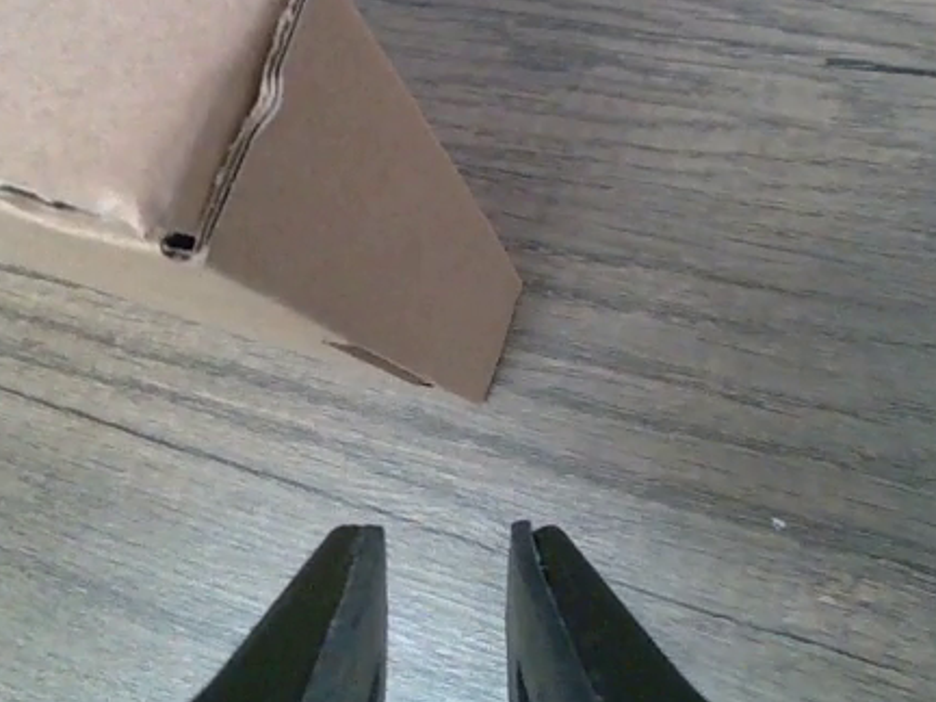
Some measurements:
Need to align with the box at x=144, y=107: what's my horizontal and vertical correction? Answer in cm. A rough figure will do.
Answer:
3 cm left, 5 cm up
